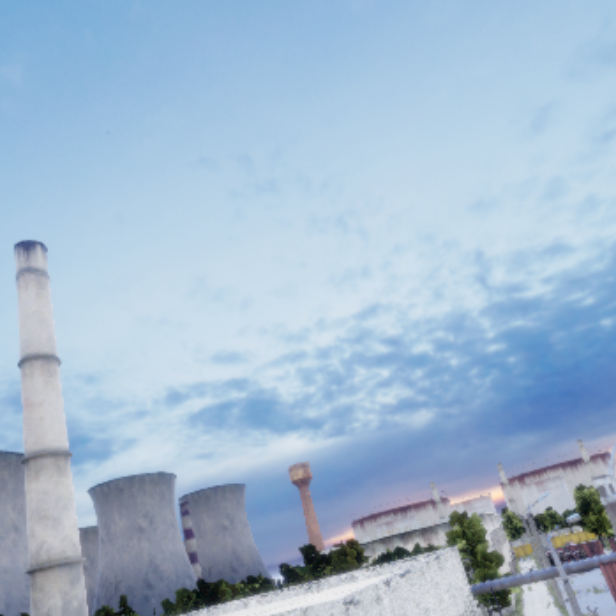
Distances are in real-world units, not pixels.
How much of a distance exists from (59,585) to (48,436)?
827cm

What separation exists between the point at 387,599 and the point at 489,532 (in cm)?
4783

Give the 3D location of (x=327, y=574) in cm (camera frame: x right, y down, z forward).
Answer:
(153, 2178, 4349)

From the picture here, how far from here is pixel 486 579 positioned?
3724 cm

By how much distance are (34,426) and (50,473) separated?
3.07m

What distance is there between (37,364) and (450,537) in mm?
30587

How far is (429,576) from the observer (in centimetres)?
2215

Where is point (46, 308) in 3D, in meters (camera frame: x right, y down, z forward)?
(-16.87, 0.32, 36.54)

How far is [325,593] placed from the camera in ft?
99.3

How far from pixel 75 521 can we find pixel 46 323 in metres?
12.6

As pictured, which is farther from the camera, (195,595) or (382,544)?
(382,544)

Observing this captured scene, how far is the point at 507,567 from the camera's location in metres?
68.3

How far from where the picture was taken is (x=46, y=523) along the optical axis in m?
29.9

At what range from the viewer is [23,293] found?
119 ft

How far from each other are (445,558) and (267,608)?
10.8 metres

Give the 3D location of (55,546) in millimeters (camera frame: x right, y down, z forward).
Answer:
(-13714, 13120, 29377)

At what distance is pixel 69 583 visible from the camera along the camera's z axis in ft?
94.5

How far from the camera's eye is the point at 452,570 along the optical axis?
28985 millimetres

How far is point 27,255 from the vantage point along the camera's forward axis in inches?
1484
